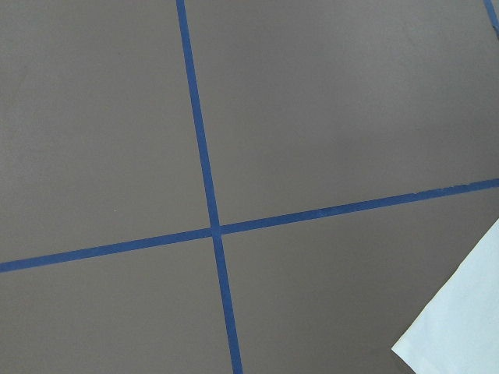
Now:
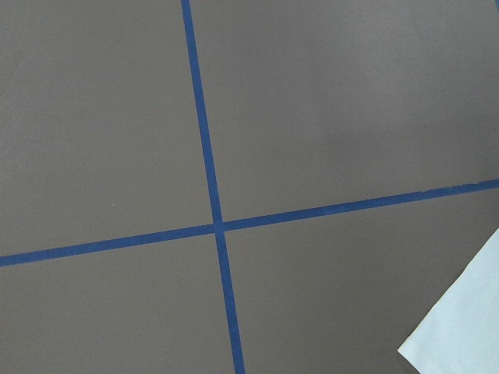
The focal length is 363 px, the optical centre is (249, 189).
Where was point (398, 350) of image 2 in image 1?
[392, 348]
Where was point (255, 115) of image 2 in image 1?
[250, 122]
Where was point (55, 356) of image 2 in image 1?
[61, 356]
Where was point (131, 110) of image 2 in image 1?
[131, 119]
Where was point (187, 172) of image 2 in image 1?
[185, 178]
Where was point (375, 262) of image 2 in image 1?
[369, 262]
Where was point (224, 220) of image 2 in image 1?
[221, 223]
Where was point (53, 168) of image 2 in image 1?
[57, 177]
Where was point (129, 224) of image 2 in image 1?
[130, 228]
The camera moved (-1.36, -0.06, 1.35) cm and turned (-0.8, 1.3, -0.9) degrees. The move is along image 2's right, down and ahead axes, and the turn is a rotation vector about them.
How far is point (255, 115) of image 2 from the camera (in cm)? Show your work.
Same point in image 1: (250, 122)
Lens distortion: small
Corrected for the turn = (250, 122) rotated by (0.8, -1.3, 0.9) degrees = (243, 117)
Shift in x = 243 − 255 = -12 px
Pixels from centre = 243 − 249 = -6 px
Depth = (focal length × move right − pixels from centre × move ahead) ÷ shift = (363 × (-1.36) − (-6) × 1.35) ÷ (-12) = (-493.68 − (-8.1)) ÷ (-12) = -485.58 ÷ (-12) = 40.5 cm
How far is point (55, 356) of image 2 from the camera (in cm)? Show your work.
Same point in image 1: (61, 356)
Lens distortion: small
Corrected for the turn = (61, 356) rotated by (0.8, -1.3, 0.9) degrees = (49, 349)
Shift in y = 349 − 356 = -7 px, too small to triangulate
Depth ≈ 35.2 cm
